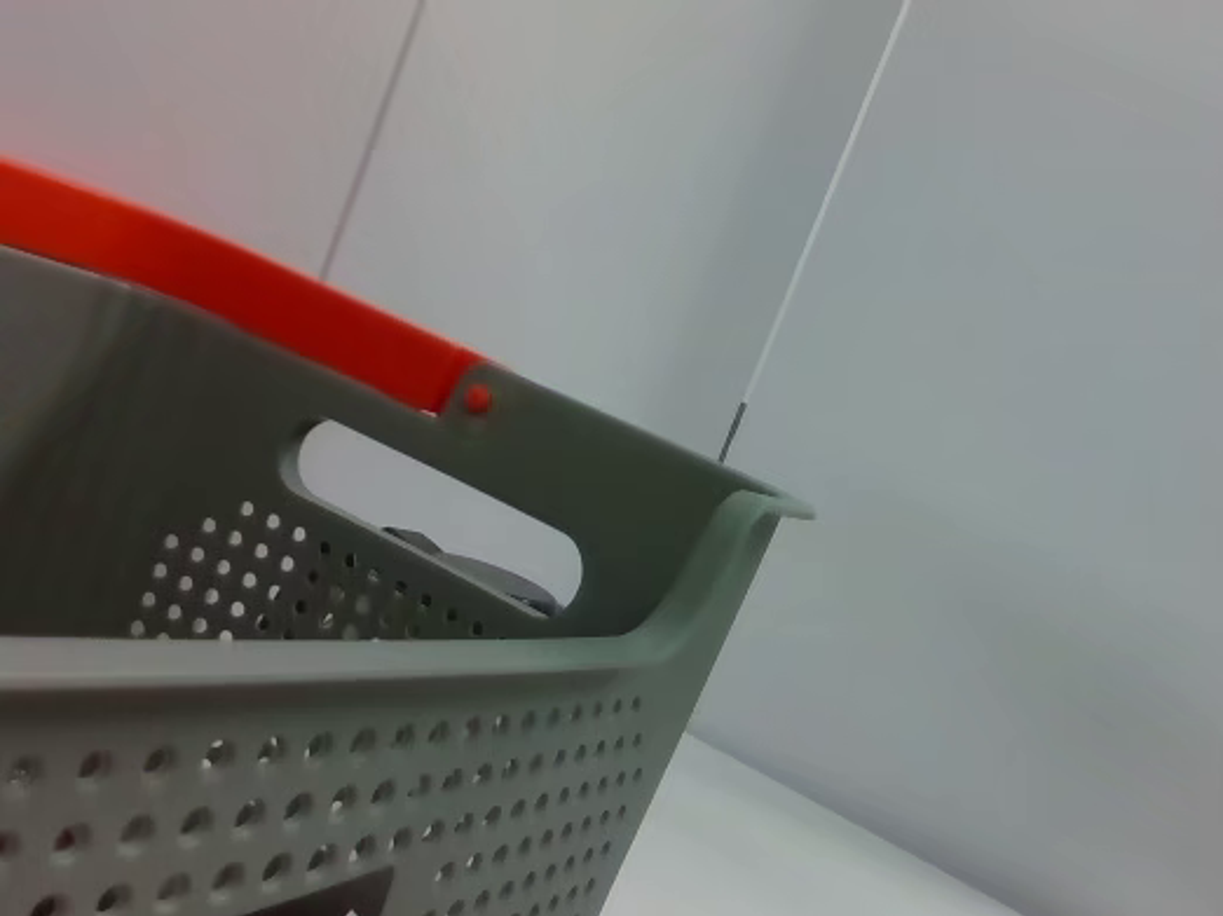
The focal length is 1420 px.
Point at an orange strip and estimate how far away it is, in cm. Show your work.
Pixel: (59, 221)
Opposite edges: (217, 314), (243, 248)
Size in pixels = sqrt((243 - 217)^2 + (314 - 248)^2) = 71 px
Physical size ≈ 2.2 cm
Distance from the camera = focal length * physical size / size in pixels = 1420 * 2.2 / 71 = 44.0 cm
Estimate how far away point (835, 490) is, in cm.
88.0
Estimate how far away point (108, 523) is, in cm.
45.5
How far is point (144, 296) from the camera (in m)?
0.446
